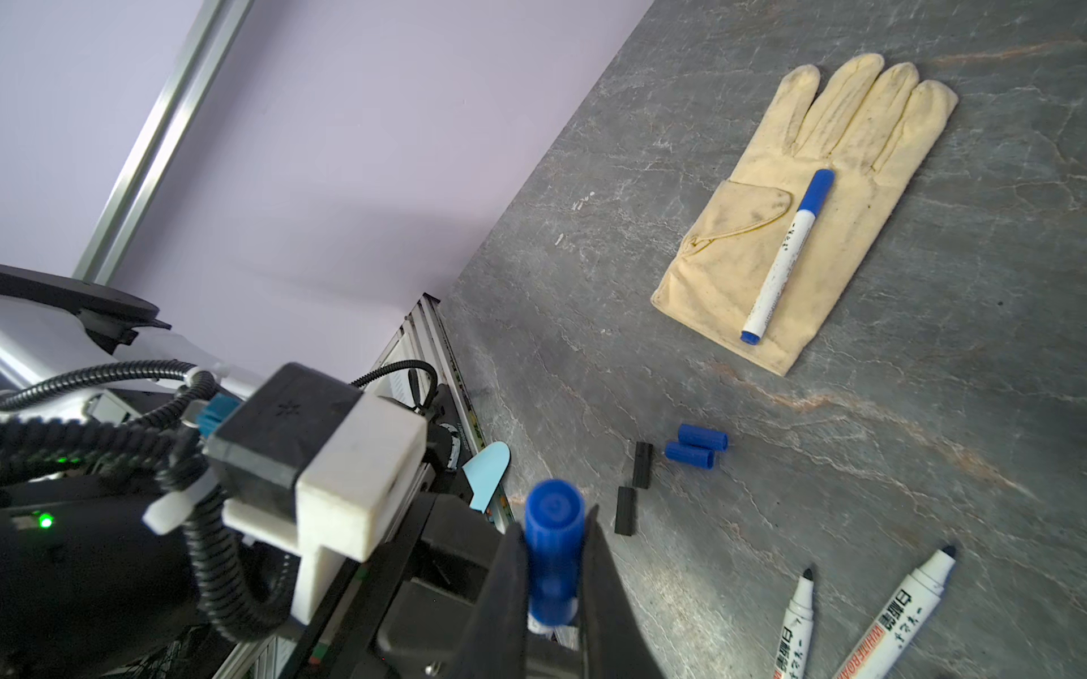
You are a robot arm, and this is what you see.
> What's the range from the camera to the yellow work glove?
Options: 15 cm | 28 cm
28 cm
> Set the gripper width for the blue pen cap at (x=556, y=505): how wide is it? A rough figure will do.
1 cm
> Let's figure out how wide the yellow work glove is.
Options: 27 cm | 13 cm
13 cm
